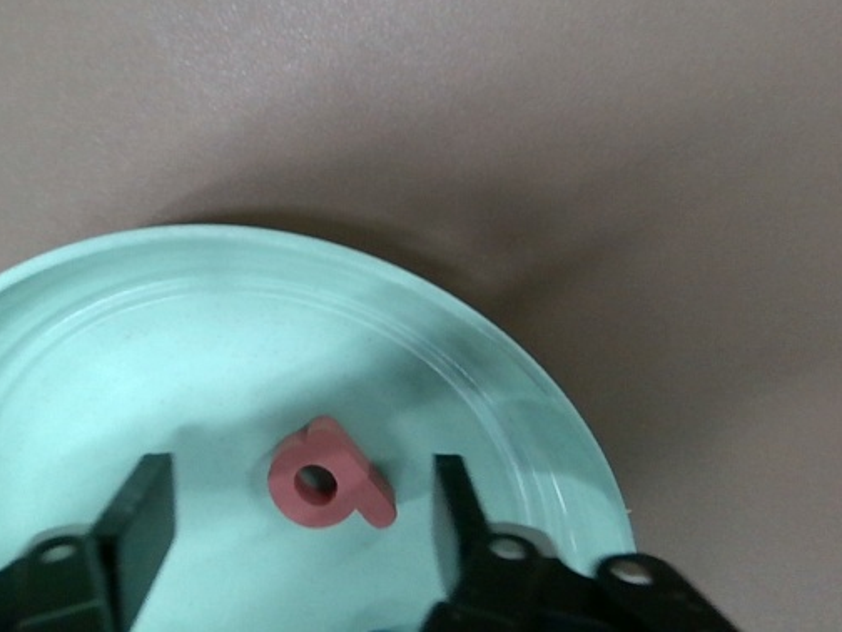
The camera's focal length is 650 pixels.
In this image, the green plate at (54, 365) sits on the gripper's left.
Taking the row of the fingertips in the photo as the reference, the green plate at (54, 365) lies above it.
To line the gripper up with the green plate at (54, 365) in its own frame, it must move 3 centimetres up.
